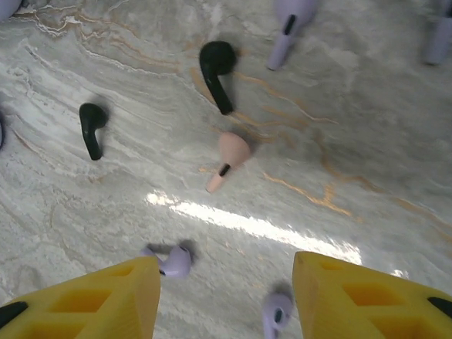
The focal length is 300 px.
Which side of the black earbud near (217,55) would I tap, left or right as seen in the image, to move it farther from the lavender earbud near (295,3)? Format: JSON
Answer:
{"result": "right"}
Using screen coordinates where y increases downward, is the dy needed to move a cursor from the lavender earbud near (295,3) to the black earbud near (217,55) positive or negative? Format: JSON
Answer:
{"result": "positive"}
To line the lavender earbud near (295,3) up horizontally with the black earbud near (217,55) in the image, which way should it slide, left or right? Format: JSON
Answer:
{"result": "left"}
